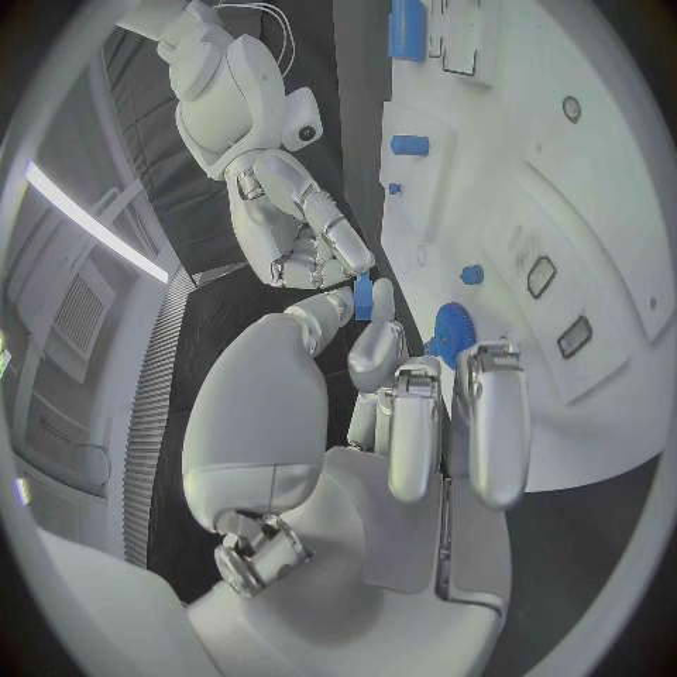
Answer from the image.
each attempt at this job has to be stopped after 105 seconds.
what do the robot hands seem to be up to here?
they seem to be handling small blue parts, maybe to put them together.
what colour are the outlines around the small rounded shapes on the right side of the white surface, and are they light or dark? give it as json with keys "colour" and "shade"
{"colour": "grey", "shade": "dark"}
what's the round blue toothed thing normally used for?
passing on rotation in a machine
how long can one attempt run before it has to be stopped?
each attempt can run for 105 seconds.
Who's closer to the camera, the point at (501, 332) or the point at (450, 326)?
The point at (501, 332)
